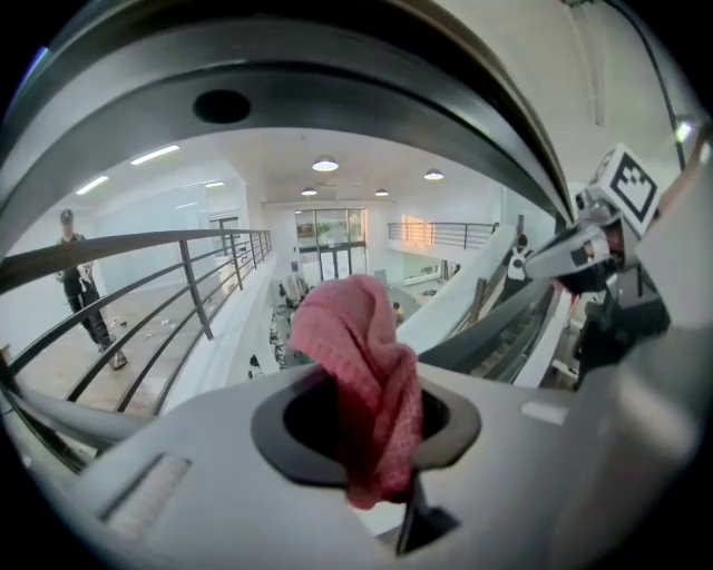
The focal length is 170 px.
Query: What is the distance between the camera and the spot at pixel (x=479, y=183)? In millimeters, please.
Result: 4135 millimeters
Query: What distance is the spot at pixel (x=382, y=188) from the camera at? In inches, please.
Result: 255.2 inches
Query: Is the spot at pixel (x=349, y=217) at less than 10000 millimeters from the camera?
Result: yes
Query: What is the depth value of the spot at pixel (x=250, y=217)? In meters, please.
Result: 3.667 meters
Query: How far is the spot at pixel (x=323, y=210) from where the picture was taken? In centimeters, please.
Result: 746.2 centimeters
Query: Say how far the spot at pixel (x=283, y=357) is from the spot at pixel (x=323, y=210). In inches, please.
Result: 249.7 inches
